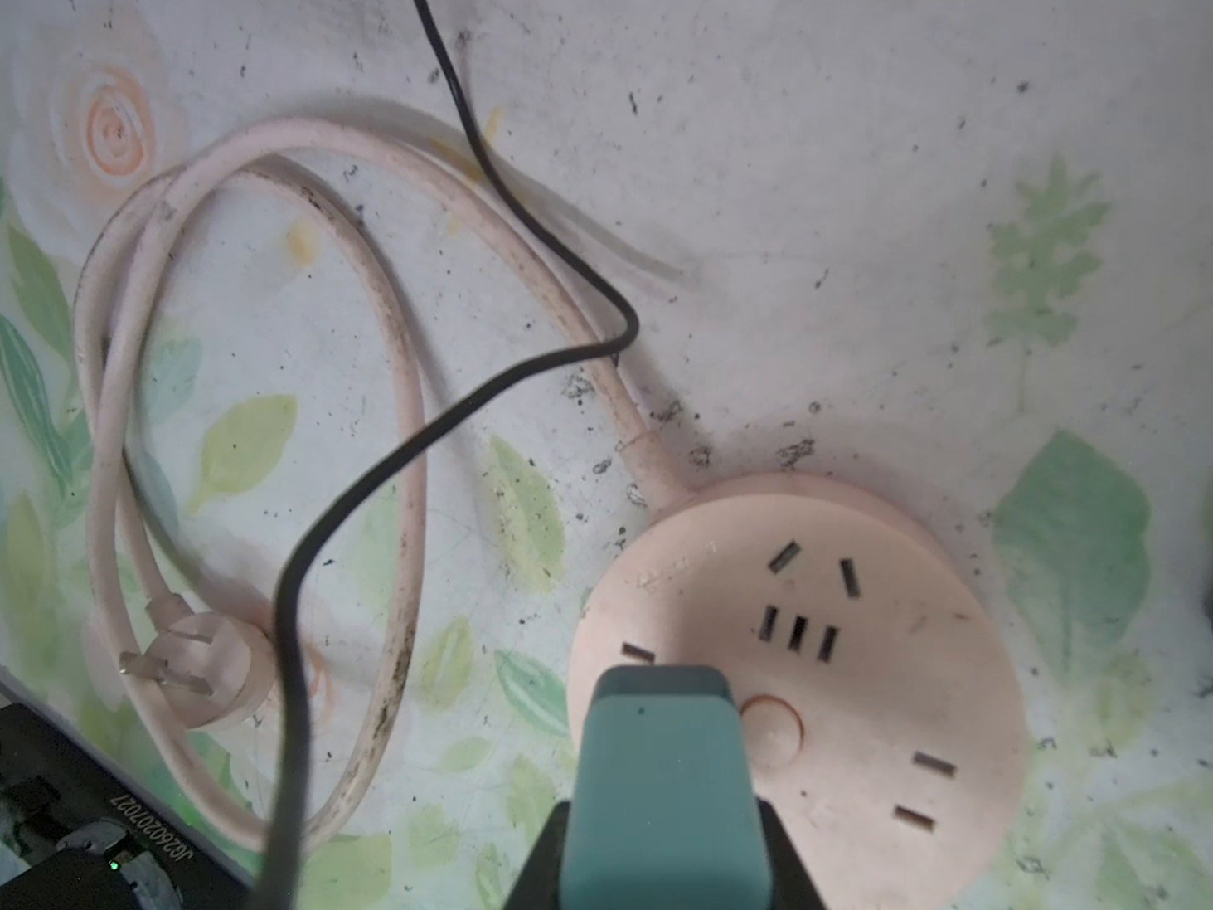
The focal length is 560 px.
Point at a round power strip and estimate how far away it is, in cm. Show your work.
Pixel: (787, 582)
Edge pixels: (626, 550), (1011, 819)
Size in pixels = √((1011 − 626)² + (819 − 550)²) = 470 px
Actual size ≈ 9.4 cm
Distance = focal length × actual size / size in pixels = 560 × 9.4 / 470 = 11.2 cm
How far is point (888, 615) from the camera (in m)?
0.11
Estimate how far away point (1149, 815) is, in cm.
13.2
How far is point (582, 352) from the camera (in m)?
0.15
